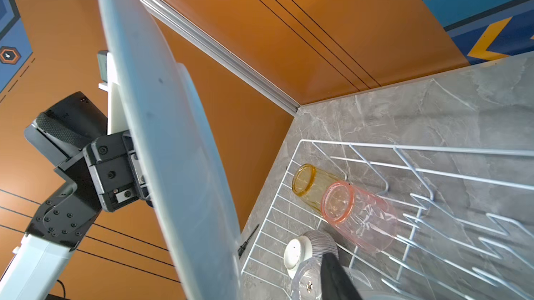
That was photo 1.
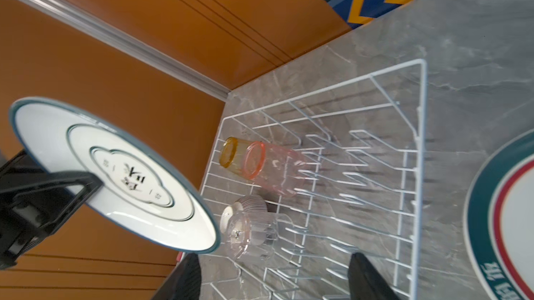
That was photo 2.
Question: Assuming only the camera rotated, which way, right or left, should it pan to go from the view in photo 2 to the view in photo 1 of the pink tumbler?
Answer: left

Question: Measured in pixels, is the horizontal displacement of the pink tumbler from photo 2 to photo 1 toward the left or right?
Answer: right

